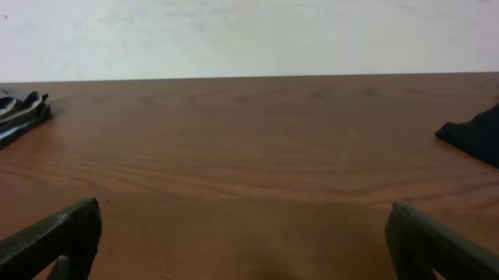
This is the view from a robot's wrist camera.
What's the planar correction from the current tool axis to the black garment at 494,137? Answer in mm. Move the gripper 313 millimeters to the right and 102 millimeters down.
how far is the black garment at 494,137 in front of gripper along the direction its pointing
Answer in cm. About 25.0 centimeters.
